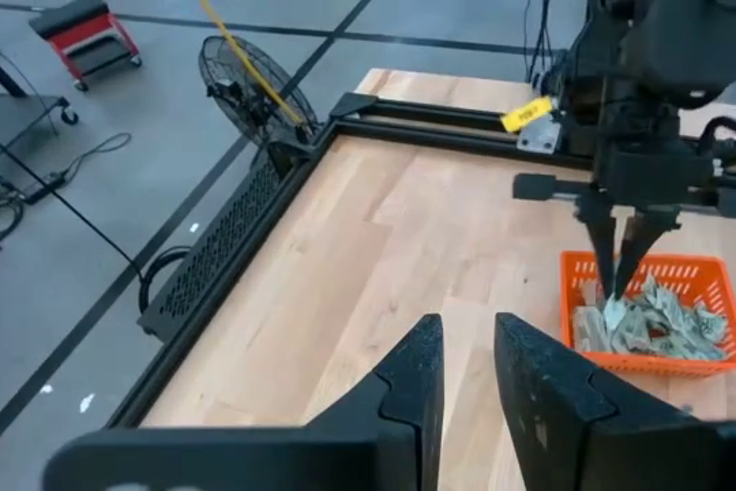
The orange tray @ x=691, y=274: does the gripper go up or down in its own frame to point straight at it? down
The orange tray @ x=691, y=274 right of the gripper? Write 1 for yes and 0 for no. 1
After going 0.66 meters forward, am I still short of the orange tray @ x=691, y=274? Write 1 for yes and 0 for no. 0
